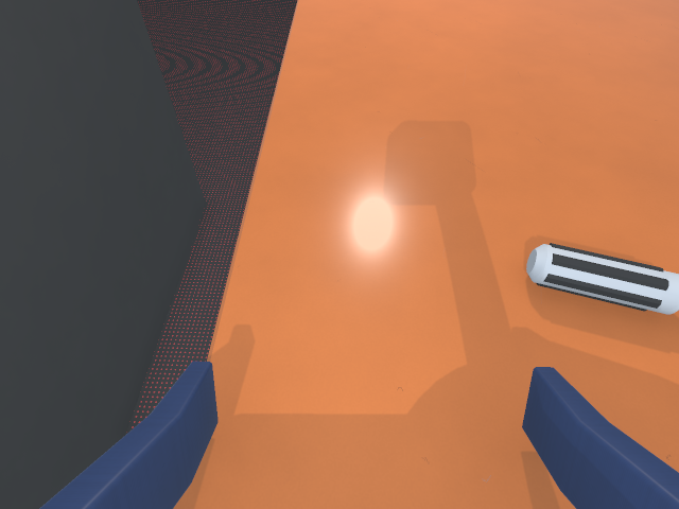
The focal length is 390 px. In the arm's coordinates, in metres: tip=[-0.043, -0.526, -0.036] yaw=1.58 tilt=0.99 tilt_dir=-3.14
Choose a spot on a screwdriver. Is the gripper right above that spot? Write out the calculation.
Screwdriver: at (605, 278)
Where the gripper would land, going straight down: (367, 409)
Gap right in the picture ≈ 0.091 m
Gap up in the picture ≈ 0.046 m
Picture right, in the arm's axes = (cos(yaw), sin(yaw)) = (cos(1.58), sin(1.58)) = (-0.009, 1.000)
Picture up, in the arm's axes = (-sin(yaw), cos(yaw)) = (-1.000, -0.009)
Move = gap right × picture right + gap up × picture up = 0.091 × (-0.009, 1.000) + 0.046 × (-1.000, -0.009) = (-0.047, 0.091) m
Target = tip + move = (-0.043, -0.526) + (-0.047, 0.091) = (-0.090, -0.435) m
Length of the move = √((-0.047)² + 0.091²) = 0.102 m
Lined up (within 0.02 m)? 0.102 ≥ 0.02, so no
